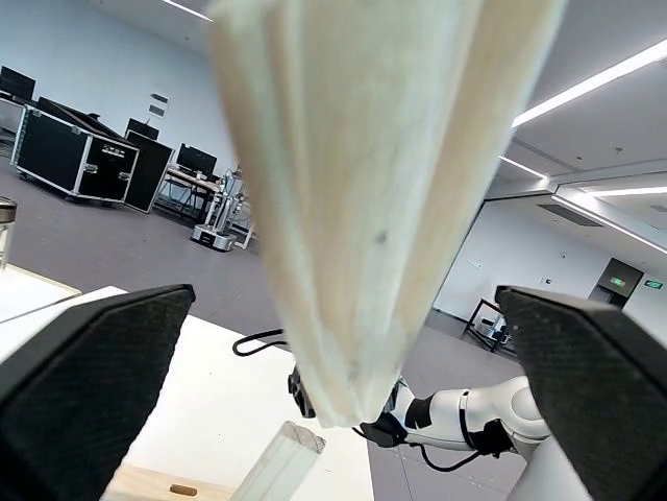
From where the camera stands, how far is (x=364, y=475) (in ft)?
1.74

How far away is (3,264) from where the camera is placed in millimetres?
601

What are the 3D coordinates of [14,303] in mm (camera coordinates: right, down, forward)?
(-610, 55, 584)

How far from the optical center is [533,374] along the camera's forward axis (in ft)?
0.26

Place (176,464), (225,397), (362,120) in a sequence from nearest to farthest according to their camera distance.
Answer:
(362,120)
(176,464)
(225,397)

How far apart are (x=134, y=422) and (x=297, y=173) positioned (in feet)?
0.20

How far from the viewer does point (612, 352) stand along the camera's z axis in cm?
5.4

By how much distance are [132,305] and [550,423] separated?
9.5 centimetres

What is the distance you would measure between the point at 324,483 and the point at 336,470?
3.8cm

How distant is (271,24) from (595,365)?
0.255ft

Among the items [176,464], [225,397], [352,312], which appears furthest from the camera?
[225,397]

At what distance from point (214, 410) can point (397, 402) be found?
31.2cm

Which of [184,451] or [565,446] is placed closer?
[565,446]

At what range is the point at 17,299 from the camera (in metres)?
0.60

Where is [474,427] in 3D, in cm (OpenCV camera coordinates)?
(16.9, 19.3, 39.9)

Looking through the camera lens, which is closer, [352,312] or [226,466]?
[352,312]

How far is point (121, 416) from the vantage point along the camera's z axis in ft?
0.20

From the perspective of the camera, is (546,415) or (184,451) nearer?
(546,415)

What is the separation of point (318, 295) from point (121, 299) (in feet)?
0.13

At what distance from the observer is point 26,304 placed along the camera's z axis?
598 millimetres

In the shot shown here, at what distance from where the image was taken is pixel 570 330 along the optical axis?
0.207 ft

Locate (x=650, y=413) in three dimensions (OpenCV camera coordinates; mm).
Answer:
(48, 22, 48)

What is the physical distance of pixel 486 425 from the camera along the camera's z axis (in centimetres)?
39.2
